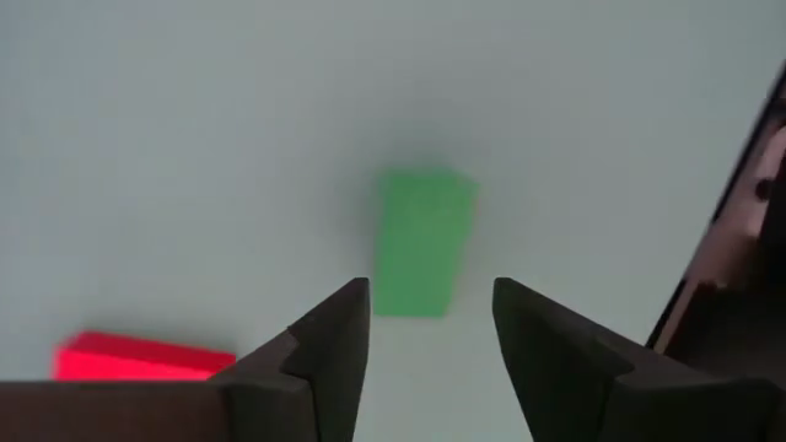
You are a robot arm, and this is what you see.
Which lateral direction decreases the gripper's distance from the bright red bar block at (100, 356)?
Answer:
left
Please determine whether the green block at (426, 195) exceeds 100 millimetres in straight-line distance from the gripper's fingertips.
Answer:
Nope
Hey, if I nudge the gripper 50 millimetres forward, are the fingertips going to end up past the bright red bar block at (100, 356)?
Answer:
Yep
